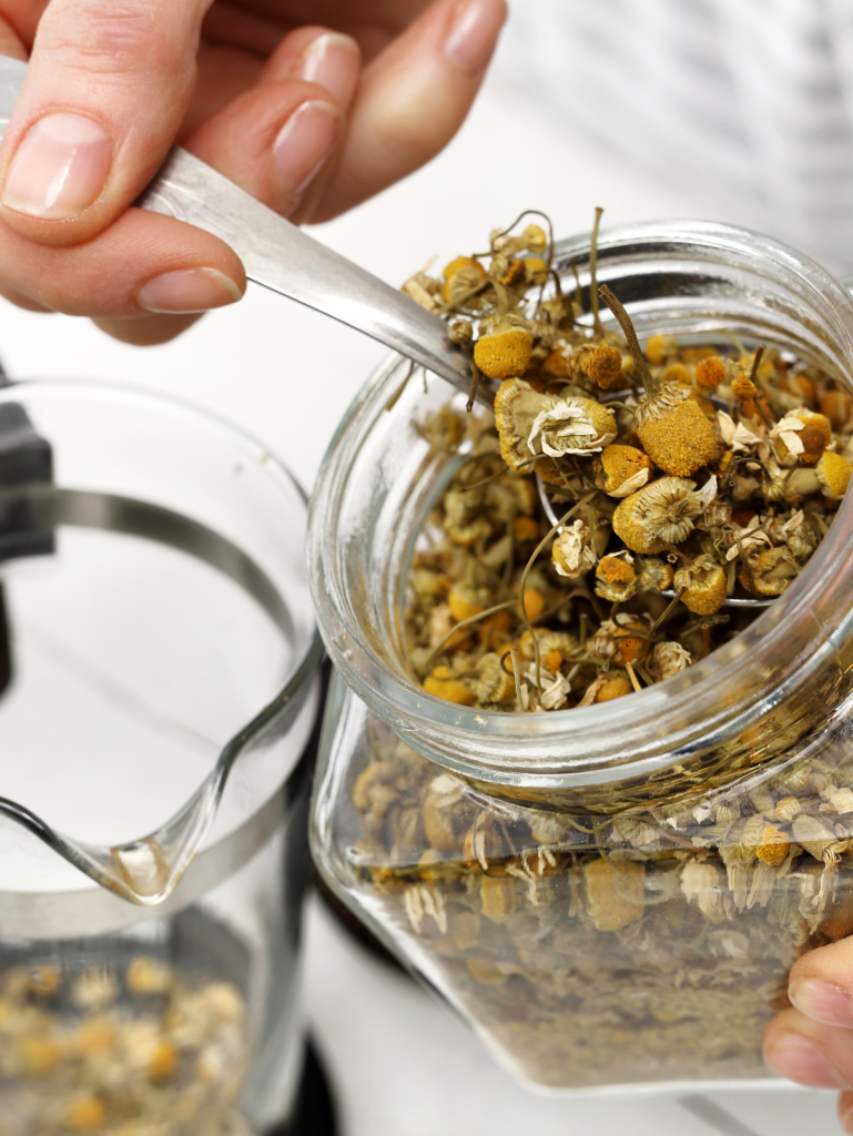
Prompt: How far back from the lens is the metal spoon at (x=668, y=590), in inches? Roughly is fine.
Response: Estimated at 8 inches.

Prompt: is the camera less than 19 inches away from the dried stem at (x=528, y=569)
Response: yep

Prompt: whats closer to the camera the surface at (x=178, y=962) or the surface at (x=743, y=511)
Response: That would be the surface at (x=743, y=511).

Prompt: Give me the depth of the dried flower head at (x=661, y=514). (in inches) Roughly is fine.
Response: Looks like 7 inches.

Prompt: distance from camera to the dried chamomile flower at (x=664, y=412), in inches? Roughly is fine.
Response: It's 7 inches away.

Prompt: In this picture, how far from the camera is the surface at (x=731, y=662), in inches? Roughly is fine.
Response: The depth is 7 inches.

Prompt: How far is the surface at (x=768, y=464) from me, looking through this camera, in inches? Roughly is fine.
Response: About 8 inches from the camera.

